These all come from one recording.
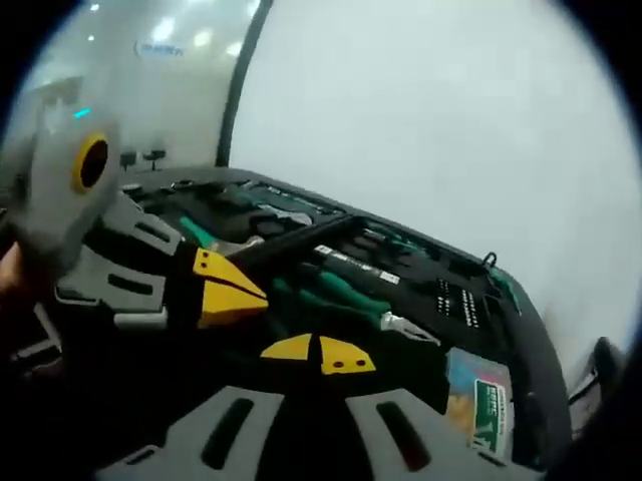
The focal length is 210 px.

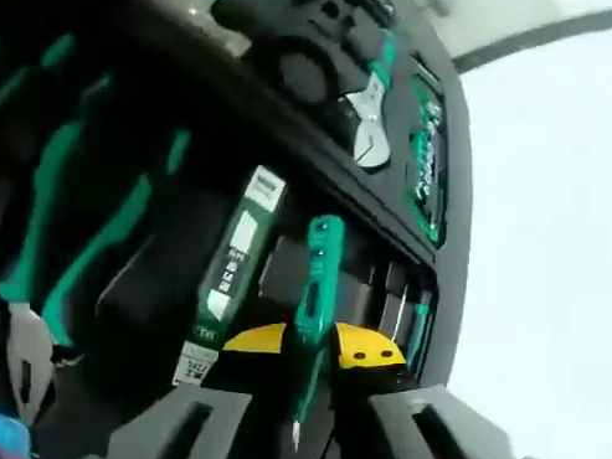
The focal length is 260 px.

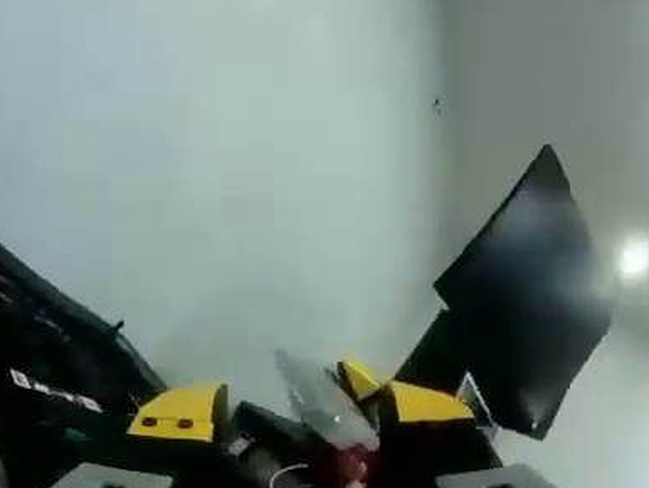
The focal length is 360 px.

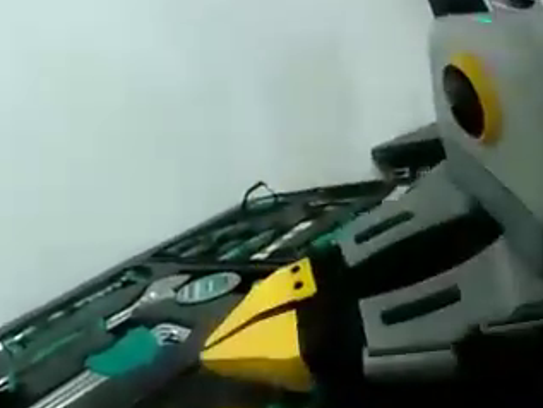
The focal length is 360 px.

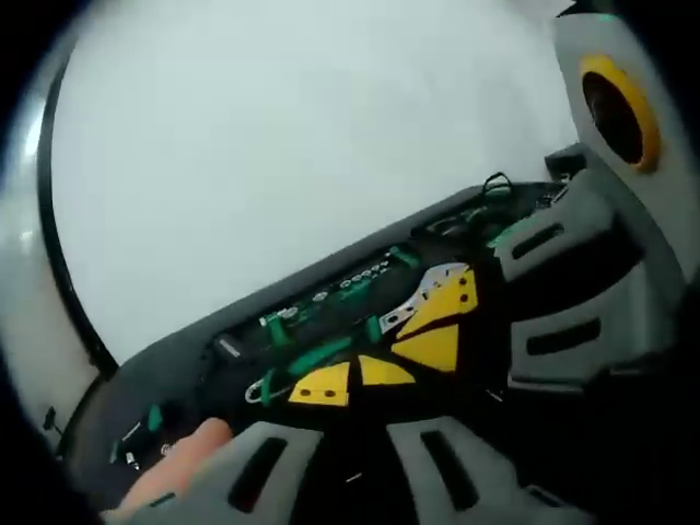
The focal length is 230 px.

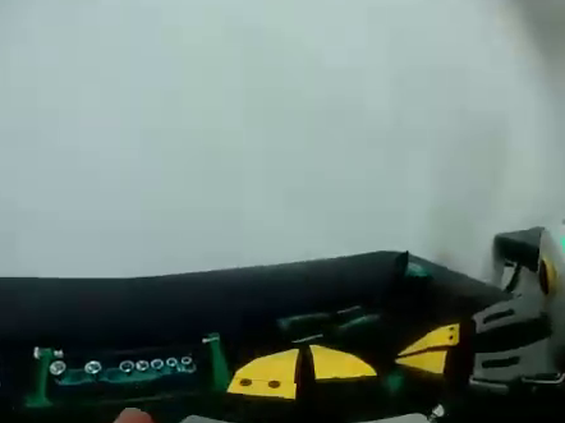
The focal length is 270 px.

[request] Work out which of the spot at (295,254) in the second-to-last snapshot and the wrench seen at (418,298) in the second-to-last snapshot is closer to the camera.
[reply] wrench seen at (418,298) in the second-to-last snapshot
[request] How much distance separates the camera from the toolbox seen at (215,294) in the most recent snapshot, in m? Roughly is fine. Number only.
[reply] 0.33
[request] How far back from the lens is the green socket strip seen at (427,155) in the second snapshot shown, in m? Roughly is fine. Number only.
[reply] 0.22
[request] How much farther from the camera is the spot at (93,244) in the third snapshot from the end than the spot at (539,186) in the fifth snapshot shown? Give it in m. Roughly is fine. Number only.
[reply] 0.30
